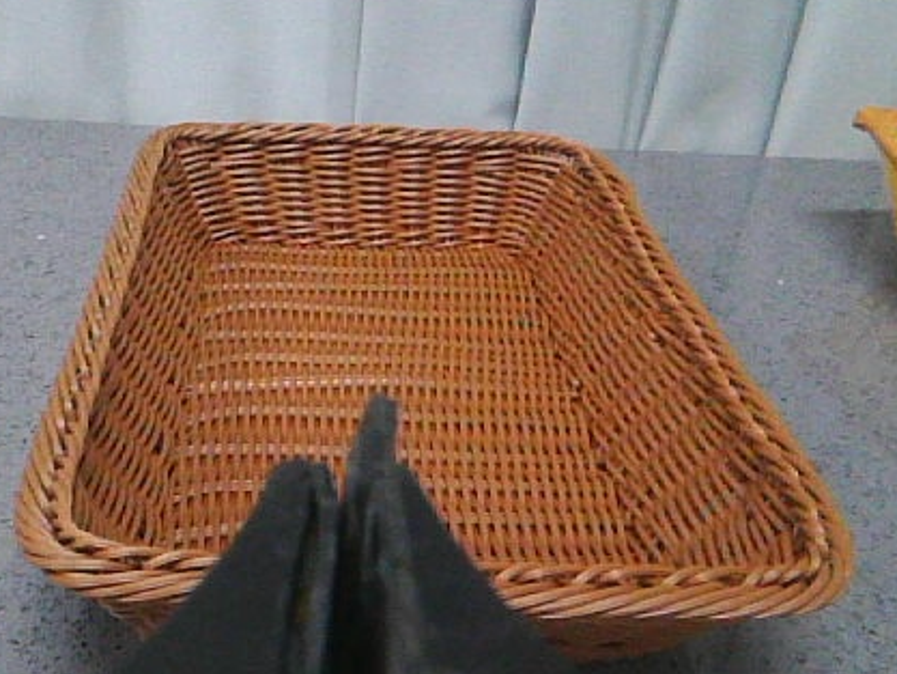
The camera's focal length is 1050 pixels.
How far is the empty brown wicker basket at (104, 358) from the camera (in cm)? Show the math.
Physical span ~ 24.2 cm
Edge pixels: (65, 362), (775, 411)
Span in the image = sqrt((775 - 65)**2 + (411 - 362)**2) = 712 px
Distance = focal length * physical span / span in the image = 1050 * 24.2 / 712 = 35.7 cm
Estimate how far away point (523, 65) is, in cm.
73.0
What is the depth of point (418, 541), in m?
0.095
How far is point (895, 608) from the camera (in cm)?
37.9
